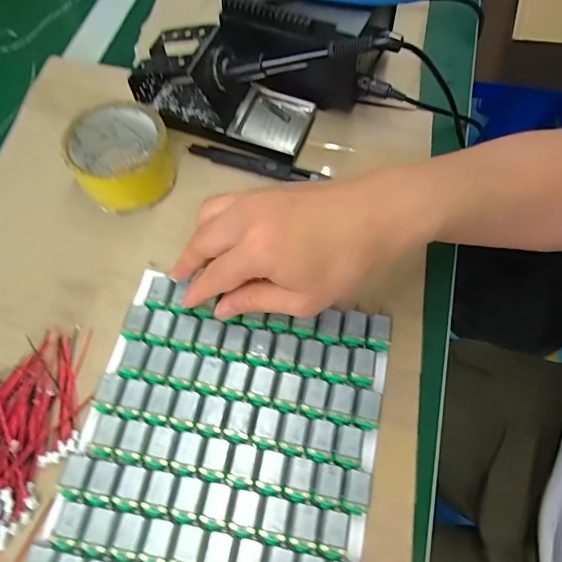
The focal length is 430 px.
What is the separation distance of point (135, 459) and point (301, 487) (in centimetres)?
11.3

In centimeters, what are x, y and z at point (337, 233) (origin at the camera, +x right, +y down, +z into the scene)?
(3.4, -2.8, 25.3)

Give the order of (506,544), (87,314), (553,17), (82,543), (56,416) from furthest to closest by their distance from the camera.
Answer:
(553,17)
(506,544)
(87,314)
(56,416)
(82,543)

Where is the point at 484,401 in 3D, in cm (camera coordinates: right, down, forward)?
(21.7, 12.8, 45.3)

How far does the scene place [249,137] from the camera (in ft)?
1.372

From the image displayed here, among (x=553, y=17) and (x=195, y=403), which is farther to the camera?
(x=553, y=17)

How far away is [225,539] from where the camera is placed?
272 mm

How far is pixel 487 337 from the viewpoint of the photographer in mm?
1179

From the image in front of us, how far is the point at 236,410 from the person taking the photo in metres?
0.302

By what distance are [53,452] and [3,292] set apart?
0.465 ft

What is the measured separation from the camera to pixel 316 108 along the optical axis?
1.414 feet

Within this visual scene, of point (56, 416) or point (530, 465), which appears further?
point (530, 465)

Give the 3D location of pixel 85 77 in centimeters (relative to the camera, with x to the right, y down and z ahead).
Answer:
(-20.3, -21.2, 44.3)

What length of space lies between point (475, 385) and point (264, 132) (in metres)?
0.345

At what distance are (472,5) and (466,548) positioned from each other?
608 millimetres

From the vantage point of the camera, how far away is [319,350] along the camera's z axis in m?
0.322

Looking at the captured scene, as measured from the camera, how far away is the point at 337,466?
11.39 inches

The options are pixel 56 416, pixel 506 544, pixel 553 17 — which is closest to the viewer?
pixel 56 416

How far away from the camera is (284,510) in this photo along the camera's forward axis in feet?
0.913

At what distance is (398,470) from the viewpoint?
305 millimetres

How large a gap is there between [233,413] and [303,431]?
0.167ft

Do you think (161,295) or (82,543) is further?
(161,295)

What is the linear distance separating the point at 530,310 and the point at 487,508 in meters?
0.878
